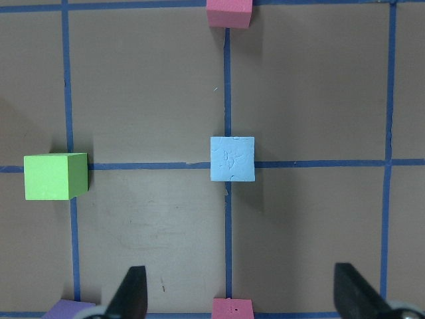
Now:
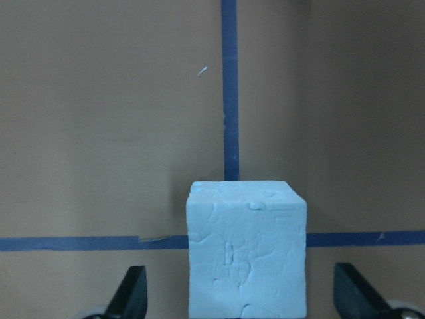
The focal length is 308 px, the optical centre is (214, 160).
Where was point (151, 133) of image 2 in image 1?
[193, 115]
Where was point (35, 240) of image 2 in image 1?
[139, 164]
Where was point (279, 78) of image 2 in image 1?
[248, 92]
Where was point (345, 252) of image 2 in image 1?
[279, 170]
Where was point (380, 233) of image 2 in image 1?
[294, 161]
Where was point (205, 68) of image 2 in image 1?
[216, 88]
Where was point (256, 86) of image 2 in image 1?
[238, 96]
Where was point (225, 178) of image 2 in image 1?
[225, 136]
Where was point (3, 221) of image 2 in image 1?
[125, 155]
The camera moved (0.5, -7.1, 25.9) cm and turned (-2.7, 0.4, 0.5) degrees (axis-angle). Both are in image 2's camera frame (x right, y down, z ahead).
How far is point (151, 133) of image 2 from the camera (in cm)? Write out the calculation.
Match in image 1: (193, 115)
Lens distortion: small
Corrected for the turn = (193, 115) rotated by (2.7, -0.4, -0.5) degrees = (190, 100)
Parallax in x = 190 - 151 = 39 px
Pixels from centre = 190 - 214 = -24 px
Depth = (focal length · move right - pixels from centre · move ahead) / parallax = (308 · 0.5 - (-24) · 25.9) / 39 = (154 - (-621.6)) / 39 = 775.6 / 39 = 19.9 cm
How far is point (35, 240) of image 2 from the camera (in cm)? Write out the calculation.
Match in image 1: (139, 164)
Lens distortion: small
Corrected for the turn = (139, 164) rotated by (2.7, -0.4, -0.5) degrees = (137, 150)
Parallax in x = 137 - 35 = 102 px
Pixels from centre = 137 - 214 = -77 px
Depth = (focal length · move right - pixels from centre · move ahead) / parallax = (308 · 0.5 - (-77) · 25.9) / 102 = (154 - (-1994.3)) / 102 = 2148.3 / 102 = 21.1 cm
